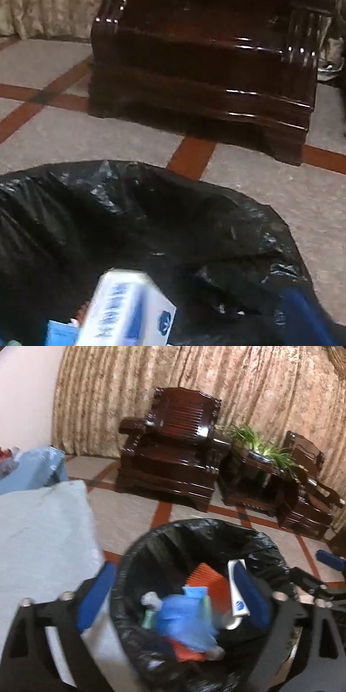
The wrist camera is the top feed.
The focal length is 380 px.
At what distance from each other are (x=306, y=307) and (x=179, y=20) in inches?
53.32

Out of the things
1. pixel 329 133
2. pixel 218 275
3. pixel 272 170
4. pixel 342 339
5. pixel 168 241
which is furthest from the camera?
pixel 329 133

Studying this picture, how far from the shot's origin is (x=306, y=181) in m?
1.170

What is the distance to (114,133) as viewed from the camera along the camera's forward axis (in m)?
1.345

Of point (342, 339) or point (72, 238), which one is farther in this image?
point (72, 238)

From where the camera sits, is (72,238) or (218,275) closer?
(218,275)

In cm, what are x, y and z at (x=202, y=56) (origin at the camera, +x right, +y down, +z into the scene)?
(9.8, -36.6, 115.7)

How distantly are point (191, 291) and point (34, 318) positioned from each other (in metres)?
0.165

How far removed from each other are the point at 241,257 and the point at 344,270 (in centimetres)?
78.5

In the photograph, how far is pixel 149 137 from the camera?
133.3 centimetres

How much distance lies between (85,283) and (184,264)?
0.393ft

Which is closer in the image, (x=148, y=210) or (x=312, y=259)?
(x=148, y=210)

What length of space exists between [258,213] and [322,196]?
0.945 m

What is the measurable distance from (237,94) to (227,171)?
24.6 centimetres

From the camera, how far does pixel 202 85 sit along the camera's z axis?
3.960 ft

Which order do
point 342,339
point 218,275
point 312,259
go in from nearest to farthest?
point 342,339 < point 218,275 < point 312,259

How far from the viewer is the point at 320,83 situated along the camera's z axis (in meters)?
1.782

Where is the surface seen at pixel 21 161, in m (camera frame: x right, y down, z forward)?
(-0.507, -0.039, 1.203)

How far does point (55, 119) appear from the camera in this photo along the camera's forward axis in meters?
1.423

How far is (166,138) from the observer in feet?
4.379

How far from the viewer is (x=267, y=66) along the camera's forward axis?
1109 millimetres

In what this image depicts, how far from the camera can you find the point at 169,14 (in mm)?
1382

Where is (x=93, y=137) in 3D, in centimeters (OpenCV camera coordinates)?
(-28.2, -12.6, 132.6)
